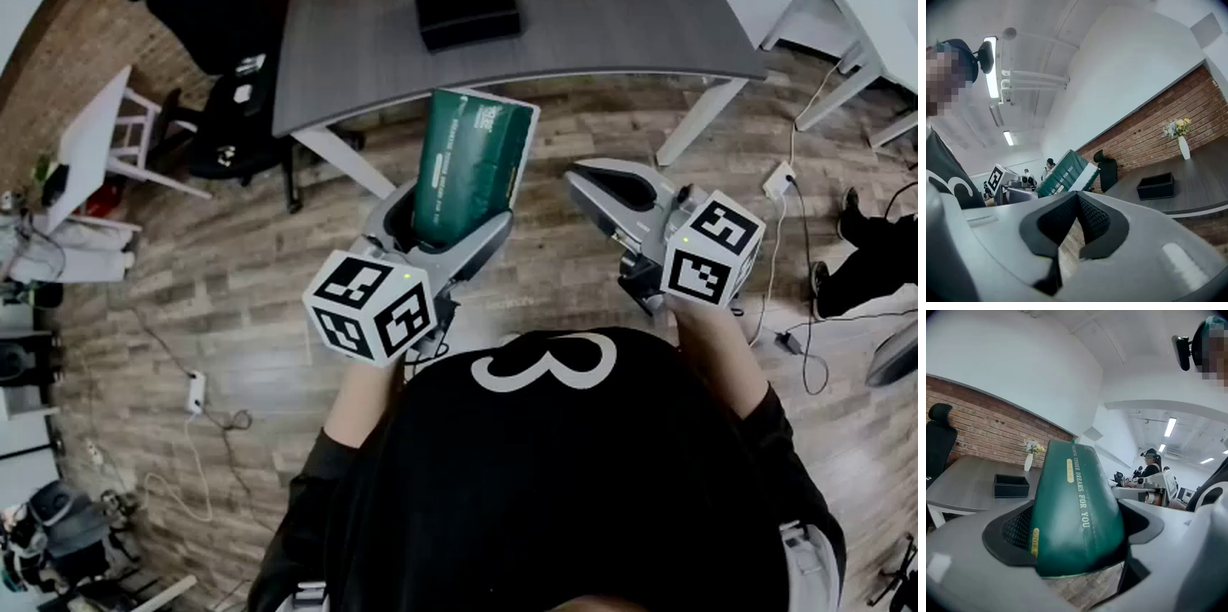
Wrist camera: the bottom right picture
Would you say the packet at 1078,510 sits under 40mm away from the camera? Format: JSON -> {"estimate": false}
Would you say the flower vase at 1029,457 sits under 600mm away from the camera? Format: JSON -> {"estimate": false}
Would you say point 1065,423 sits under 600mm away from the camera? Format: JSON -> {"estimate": false}
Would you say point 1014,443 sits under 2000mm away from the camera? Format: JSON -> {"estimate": true}
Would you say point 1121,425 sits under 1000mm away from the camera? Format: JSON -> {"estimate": false}
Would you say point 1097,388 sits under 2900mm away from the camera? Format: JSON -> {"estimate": true}
